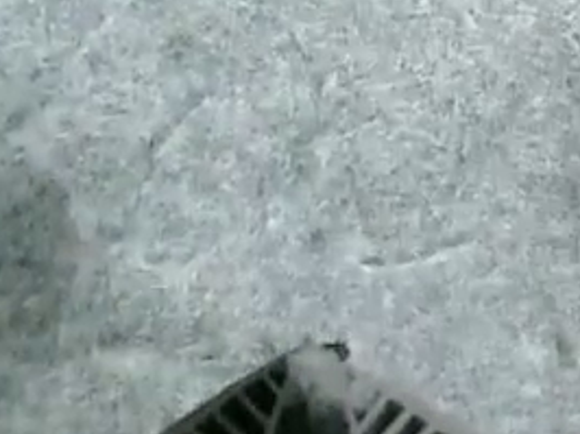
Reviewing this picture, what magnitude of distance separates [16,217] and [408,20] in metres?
0.09

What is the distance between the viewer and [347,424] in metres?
0.12

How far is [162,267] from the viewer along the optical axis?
183mm

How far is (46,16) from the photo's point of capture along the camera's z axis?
0.20 m

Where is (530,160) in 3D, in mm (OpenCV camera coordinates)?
(51, -12, 206)

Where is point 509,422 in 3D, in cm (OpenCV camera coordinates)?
(4.2, 3.9, 18.6)

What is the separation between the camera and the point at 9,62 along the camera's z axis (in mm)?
190

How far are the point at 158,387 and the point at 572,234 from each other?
9.0 centimetres

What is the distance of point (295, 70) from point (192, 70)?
21 millimetres

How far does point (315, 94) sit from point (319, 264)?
0.119 ft

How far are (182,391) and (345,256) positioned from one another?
4.0 centimetres

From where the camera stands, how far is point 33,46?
19.2 centimetres

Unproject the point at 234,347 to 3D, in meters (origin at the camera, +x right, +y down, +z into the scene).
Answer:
(-0.010, 0.024, 0.181)

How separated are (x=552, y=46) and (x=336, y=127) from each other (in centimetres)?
5.6

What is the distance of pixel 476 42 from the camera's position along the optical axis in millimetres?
213

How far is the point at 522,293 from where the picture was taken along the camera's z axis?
0.20 metres

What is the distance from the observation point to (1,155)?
7.24 inches

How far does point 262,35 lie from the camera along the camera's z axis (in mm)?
203
